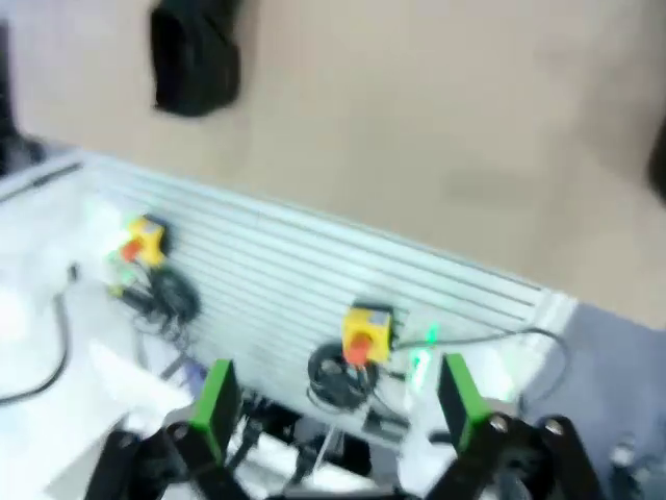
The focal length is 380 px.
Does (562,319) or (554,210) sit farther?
(562,319)

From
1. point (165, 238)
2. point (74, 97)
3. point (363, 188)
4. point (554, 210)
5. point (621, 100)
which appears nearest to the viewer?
point (621, 100)

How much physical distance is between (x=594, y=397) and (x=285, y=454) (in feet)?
4.787

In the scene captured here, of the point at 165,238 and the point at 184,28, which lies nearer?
the point at 184,28

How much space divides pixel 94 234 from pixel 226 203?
1.089ft

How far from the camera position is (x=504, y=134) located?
310 mm

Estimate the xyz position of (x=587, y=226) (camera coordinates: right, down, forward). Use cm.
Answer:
(25.2, -3.0, 31.6)

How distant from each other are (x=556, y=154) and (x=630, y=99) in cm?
9.5

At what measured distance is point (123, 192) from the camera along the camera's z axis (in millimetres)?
749

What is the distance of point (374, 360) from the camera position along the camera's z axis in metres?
0.668

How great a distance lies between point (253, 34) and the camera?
346mm

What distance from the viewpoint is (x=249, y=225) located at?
65.6 cm

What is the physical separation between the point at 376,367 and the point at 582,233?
1.465 ft

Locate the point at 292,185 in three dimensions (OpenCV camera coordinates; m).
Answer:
(-0.046, -0.081, 0.424)

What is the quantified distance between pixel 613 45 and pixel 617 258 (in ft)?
0.699

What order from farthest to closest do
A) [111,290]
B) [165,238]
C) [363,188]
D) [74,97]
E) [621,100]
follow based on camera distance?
1. [111,290]
2. [165,238]
3. [74,97]
4. [363,188]
5. [621,100]

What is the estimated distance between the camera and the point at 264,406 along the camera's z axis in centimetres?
90.2

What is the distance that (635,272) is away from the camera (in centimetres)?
31.2

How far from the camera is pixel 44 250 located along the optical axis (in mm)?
618

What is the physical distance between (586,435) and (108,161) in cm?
226.5

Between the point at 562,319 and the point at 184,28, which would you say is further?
the point at 562,319

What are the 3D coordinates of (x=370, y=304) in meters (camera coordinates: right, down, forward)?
(0.064, 0.081, 0.634)

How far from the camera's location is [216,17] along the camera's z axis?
294 millimetres
